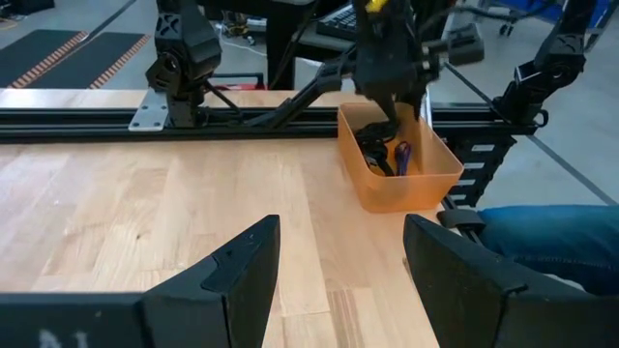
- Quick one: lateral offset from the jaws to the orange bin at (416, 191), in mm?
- It's 117 mm right.
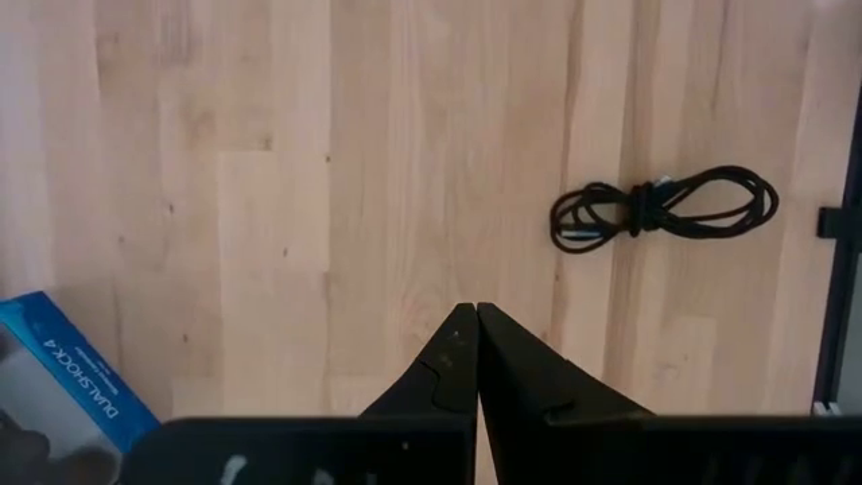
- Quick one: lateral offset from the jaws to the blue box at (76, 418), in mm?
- It's 264 mm left.
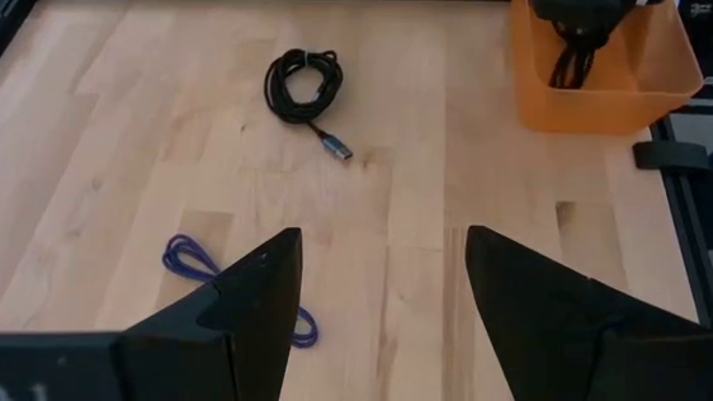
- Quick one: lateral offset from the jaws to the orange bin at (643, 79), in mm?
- It's 272 mm right.
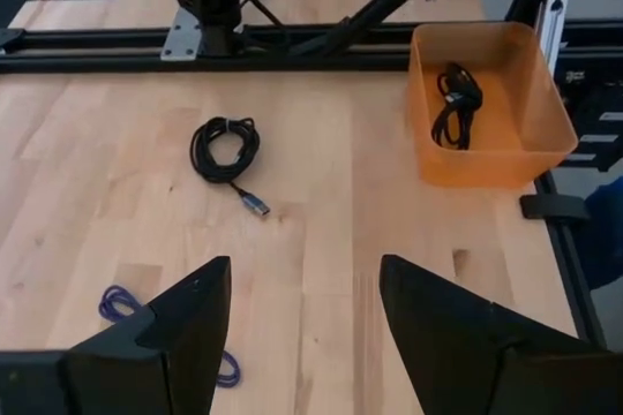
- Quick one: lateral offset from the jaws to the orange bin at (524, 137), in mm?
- It's 264 mm right.
